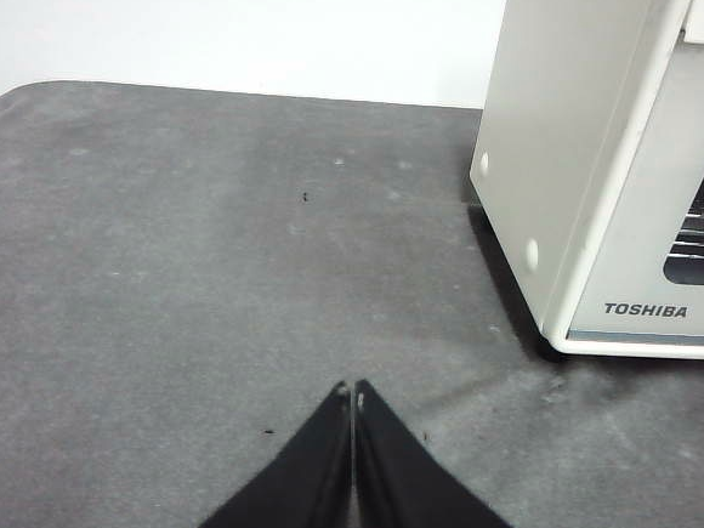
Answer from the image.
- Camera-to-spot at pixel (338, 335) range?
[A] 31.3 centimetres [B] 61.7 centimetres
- [A]
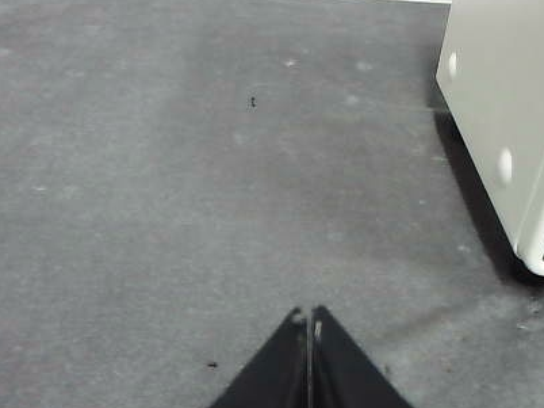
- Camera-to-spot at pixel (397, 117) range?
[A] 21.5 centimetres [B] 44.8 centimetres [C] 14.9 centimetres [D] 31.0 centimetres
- [B]
